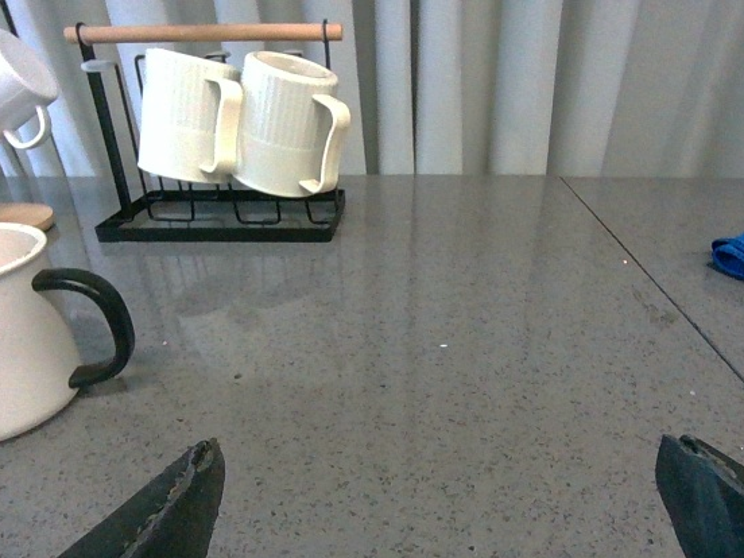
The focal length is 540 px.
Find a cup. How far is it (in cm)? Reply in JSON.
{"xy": [3, 344], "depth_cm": 24.2}
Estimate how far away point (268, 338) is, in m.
0.349
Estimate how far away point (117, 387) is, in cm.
30.4
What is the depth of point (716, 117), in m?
0.681
